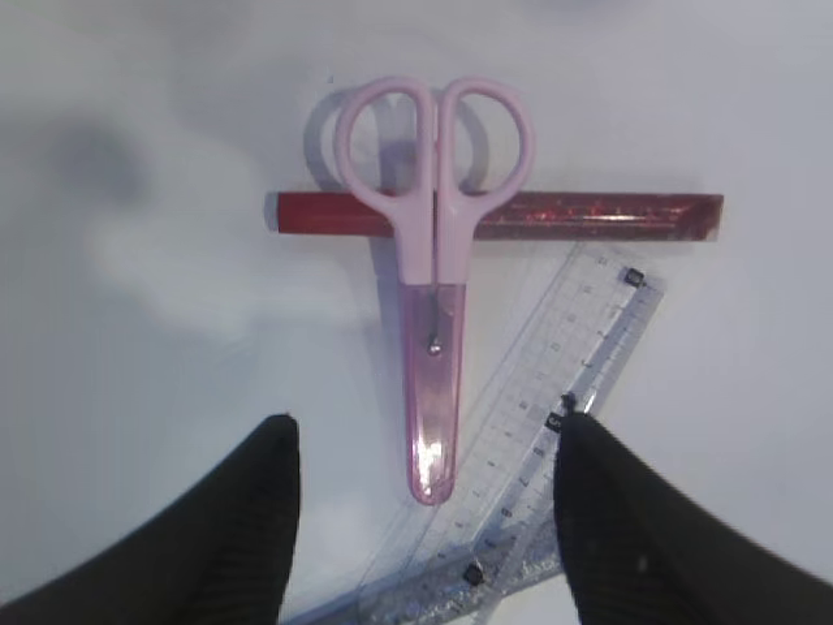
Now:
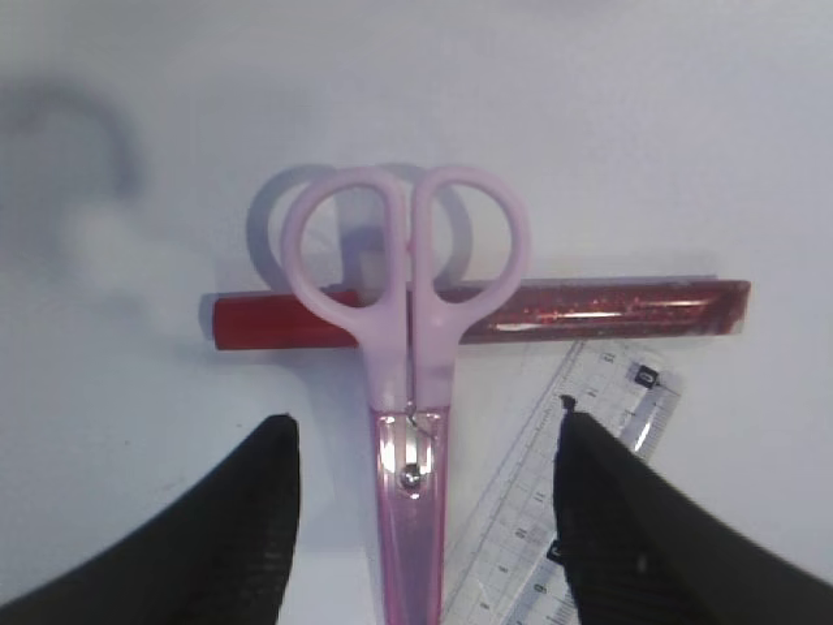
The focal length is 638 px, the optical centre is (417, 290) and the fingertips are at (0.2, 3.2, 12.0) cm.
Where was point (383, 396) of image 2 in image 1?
[411, 271]
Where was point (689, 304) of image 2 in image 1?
[670, 210]
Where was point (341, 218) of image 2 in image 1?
[381, 133]
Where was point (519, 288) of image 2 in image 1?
[527, 192]
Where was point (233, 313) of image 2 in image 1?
[293, 202]
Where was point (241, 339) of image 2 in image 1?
[299, 225]
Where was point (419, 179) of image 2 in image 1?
[446, 87]
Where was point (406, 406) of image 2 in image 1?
[430, 283]
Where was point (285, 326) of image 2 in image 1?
[334, 213]
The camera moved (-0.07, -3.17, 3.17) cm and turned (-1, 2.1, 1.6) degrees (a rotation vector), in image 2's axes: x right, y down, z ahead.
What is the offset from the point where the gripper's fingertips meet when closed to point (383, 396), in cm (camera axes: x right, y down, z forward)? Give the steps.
Same point in image 1: (411, 271)
Lens distortion: small
Without the rotation = (411, 271) rotated by (1, -2.1, -1.6) degrees = (387, 260)
Parallax in y = 260 - 396 = -136 px
Pixels from centre = 260 - 290 = -30 px
Depth = (focal length · move down - pixels from centre · move ahead) / parallax = (638 · (-3.17) - (-30) · 3.17) / (-136) = (-2022.46 - (-95.1)) / (-136) = -1927.36 / (-136) = 14.2 cm
Right of the camera = (x - centre x) · depth / focal length = (383 - 417) · 14.2 / 638 = -0.8 cm
Down from the camera = (y - centre y) · depth / focal length = (396 - 290) · 14.2 / 638 = 2.4 cm
Offset = (right, down, depth) - fingertips = (-0.8, 2.4, 14.2) - (0.2, 3.2, 12.0) = (-1.0, -0.8, 2.2) cm
If I closed now, would that point be between the fingertips? no
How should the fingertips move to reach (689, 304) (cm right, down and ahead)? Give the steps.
Same point in image 1: (670, 210)
Lens distortion: small
Without the rotation = (670, 210) rotated by (1, -2.1, -1.6) degrees = (641, 193)
Parallax in y = 193 - 304 = -111 px
Pixels from centre = 193 - 290 = -97 px
Depth = (focal length · move down - pixels from centre · move ahead) / parallax = (638 · (-3.17) - (-97) · 3.17) / (-111) = (-2022.46 - (-307.49)) / (-111) = -1714.97 / (-111) = 15.5 cm
Right of the camera = (x - centre x) · depth / focal length = (689 - 417) · 15.5 / 638 = 6.6 cm
Down from the camera = (y - centre y) · depth / focal length = (304 - 290) · 15.5 / 638 = 0.3 cm
Offset = (right, down, depth) - fingertips = (6.6, 0.3, 15.5) - (0.2, 3.2, 12.0) = (6.4, -2.9, 3.5) cm
If I closed now, would that point be between the fingertips? no
